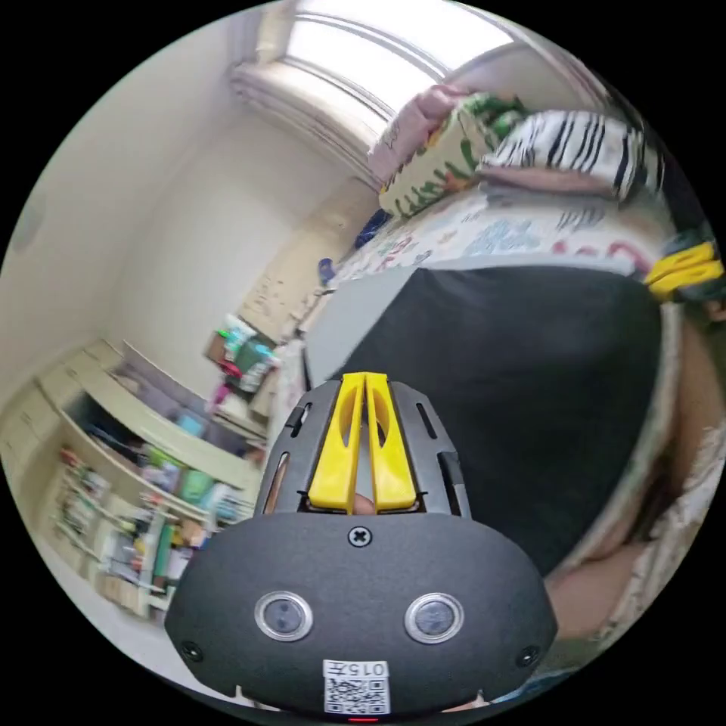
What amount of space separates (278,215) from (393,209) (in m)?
1.61

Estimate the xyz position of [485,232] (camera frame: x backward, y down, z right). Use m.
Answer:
(-0.407, -0.337, 0.292)

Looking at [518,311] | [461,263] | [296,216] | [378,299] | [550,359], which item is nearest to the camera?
[550,359]

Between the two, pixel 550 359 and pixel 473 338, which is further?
pixel 473 338

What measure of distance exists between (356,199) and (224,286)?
6.418 feet

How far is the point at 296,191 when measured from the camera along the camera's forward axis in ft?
6.39

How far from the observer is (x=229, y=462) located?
212.6cm

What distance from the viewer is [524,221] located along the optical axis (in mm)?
315

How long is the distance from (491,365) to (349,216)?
2.75 metres

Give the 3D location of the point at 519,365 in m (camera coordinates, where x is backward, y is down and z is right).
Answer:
(-0.176, -0.005, 0.150)

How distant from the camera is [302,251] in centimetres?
224.4

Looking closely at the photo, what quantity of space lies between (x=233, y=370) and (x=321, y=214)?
2144 millimetres

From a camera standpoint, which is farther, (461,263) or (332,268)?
(332,268)

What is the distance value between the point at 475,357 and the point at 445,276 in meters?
0.27

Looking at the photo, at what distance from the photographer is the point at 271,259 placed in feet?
7.20

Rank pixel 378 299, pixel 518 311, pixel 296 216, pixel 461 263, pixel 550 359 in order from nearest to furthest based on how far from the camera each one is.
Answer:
pixel 550 359 < pixel 518 311 < pixel 461 263 < pixel 378 299 < pixel 296 216

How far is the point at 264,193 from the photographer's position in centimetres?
185.6

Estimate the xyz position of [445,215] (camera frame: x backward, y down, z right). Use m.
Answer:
(-0.686, -0.619, 0.318)

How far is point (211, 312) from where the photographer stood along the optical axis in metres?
2.22

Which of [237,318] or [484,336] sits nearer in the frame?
[484,336]

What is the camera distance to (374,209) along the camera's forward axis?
7.213 ft

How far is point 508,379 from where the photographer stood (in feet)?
0.59

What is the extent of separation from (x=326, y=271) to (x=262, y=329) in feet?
3.44
